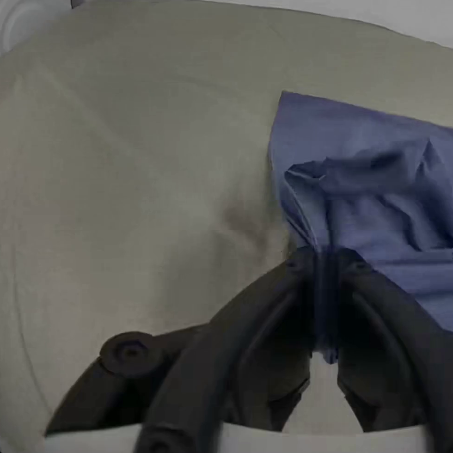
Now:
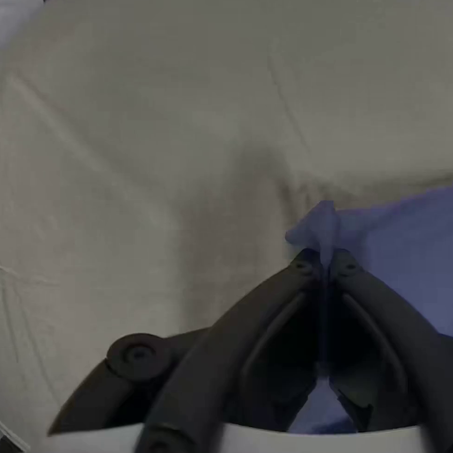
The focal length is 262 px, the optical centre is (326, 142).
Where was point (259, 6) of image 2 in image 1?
[283, 42]
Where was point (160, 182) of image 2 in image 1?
[197, 170]
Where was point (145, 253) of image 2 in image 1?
[175, 231]
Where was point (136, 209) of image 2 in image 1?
[170, 191]
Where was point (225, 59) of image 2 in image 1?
[258, 80]
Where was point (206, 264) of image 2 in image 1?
[239, 245]
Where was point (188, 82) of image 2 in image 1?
[225, 93]
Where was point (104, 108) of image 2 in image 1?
[141, 104]
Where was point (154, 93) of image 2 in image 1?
[192, 98]
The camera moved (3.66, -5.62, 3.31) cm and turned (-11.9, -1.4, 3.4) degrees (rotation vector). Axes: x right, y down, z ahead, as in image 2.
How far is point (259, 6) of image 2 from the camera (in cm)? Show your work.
In image 1: (283, 42)
Lens distortion: too large to triangulate
Depth ≈ 48.3 cm
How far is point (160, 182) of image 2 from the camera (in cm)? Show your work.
In image 1: (197, 170)
Lens distortion: too large to triangulate
Depth ≈ 22.8 cm
